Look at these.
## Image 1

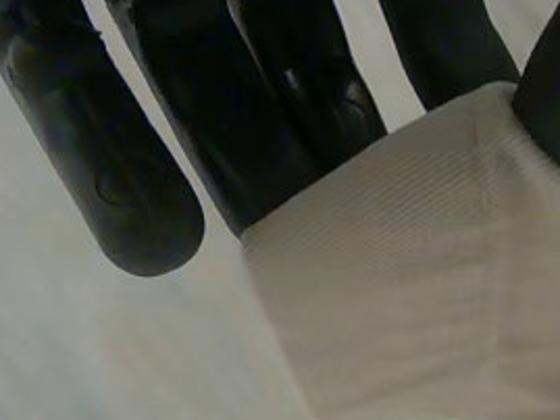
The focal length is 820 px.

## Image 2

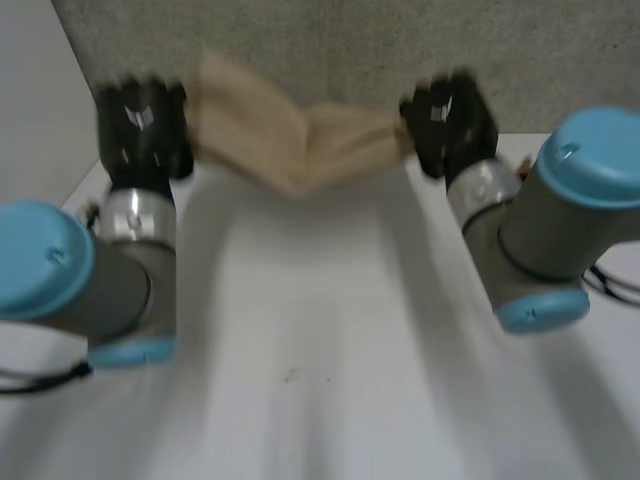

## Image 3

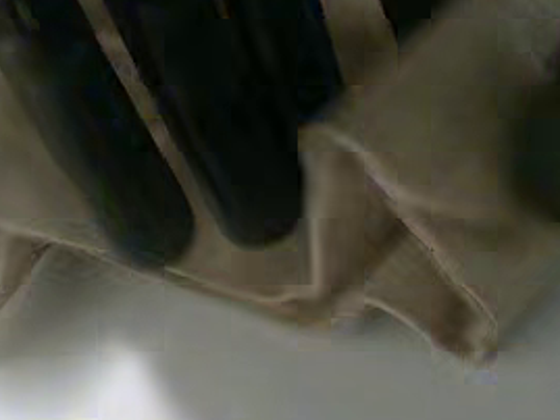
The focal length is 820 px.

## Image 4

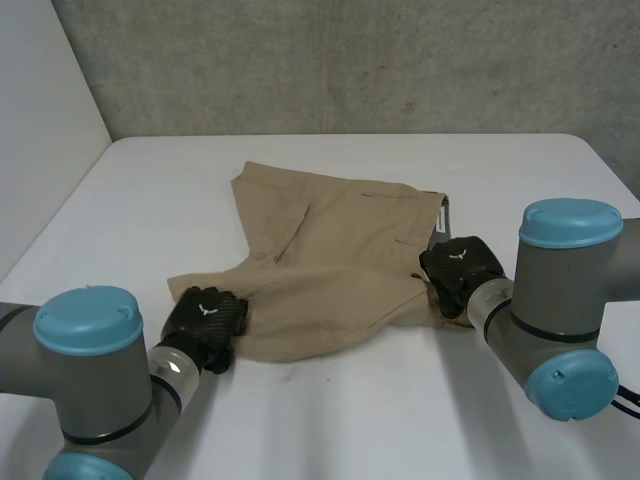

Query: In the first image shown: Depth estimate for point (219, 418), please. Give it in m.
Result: 0.631 m
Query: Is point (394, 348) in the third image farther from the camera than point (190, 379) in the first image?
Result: No
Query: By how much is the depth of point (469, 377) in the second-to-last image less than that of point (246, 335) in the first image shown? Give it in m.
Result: 0.510 m
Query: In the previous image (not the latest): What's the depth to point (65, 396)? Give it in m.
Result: 0.163 m
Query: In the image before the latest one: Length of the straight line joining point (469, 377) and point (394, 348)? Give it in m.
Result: 0.015 m
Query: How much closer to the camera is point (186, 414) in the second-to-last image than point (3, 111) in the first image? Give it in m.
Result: 0.571 m
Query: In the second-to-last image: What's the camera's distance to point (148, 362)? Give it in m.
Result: 0.158 m
